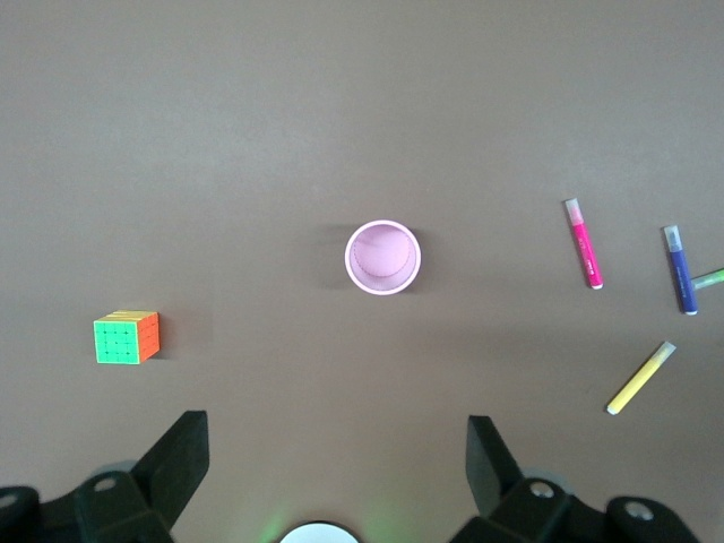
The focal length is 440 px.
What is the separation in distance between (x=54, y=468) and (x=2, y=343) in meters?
0.212

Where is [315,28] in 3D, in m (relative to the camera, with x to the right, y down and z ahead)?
(-0.066, -0.326, 0.573)

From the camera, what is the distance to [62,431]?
673 millimetres

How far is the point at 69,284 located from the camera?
2.087 feet

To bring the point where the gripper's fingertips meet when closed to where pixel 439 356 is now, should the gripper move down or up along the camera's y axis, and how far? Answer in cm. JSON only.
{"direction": "down", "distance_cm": 5.5}

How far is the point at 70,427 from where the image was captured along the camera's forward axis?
67.2 centimetres

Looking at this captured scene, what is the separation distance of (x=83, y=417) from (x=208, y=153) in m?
0.450

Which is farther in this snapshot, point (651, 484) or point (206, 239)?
point (651, 484)

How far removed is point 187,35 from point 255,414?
54.1 centimetres

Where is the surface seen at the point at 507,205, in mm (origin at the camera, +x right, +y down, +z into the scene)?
(196, -98, 603)

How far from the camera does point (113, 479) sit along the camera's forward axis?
0.105m

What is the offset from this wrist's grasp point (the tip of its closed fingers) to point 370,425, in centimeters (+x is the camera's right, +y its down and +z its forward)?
(1.8, 16.3, 49.5)

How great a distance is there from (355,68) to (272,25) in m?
0.123

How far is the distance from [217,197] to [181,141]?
0.089 meters

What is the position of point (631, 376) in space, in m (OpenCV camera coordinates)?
(0.390, 0.146, 0.637)

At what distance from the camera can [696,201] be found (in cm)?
59.6

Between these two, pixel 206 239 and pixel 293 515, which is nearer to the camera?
pixel 206 239

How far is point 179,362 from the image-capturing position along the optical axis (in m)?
0.651

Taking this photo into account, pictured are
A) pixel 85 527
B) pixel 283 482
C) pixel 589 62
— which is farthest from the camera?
pixel 283 482

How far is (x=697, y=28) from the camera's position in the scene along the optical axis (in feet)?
1.839

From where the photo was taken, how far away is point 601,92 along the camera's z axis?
576 millimetres

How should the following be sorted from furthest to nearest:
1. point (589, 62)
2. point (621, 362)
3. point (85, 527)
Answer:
point (621, 362)
point (589, 62)
point (85, 527)

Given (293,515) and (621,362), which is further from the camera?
(293,515)

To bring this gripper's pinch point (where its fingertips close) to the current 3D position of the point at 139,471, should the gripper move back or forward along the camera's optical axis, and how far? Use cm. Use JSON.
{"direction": "back", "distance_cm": 4.8}

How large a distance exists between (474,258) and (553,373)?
209 millimetres

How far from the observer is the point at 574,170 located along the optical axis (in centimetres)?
59.4

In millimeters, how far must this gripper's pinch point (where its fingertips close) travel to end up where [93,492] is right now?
83
